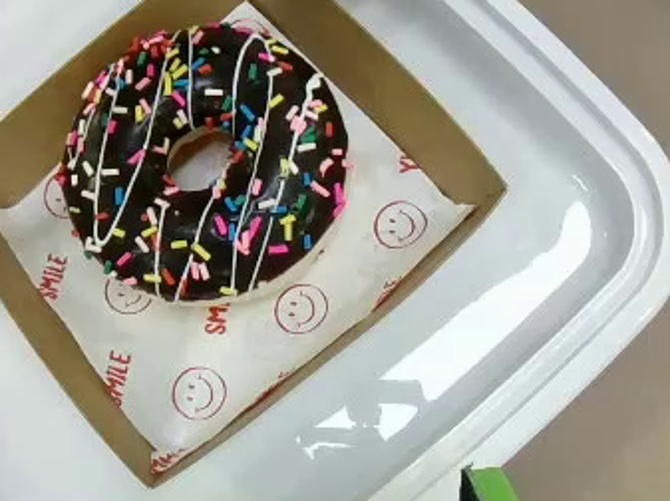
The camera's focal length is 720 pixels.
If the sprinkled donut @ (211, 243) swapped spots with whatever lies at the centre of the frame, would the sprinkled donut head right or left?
right
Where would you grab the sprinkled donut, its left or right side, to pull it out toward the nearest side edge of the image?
left
